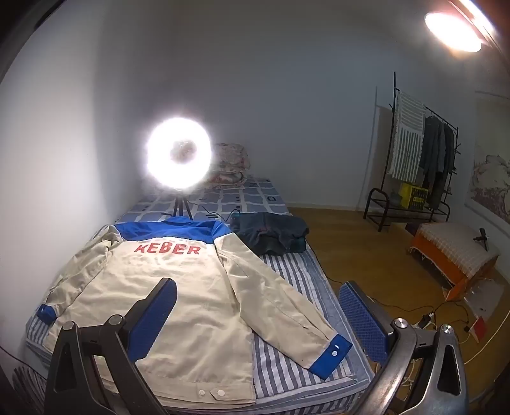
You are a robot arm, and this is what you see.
Q: Any idea how wide the folded dark garment is? Give it in feet. Roughly is fine.
A: 1 foot
Q: How much distance lies between the folded dark garment @ (271, 236) and the clothes rack @ (414, 166), point to point? Give it in feet. Roughly is fine.
A: 7 feet
Q: Which has the lower depth value, the clothes rack or the folded dark garment?
A: The folded dark garment
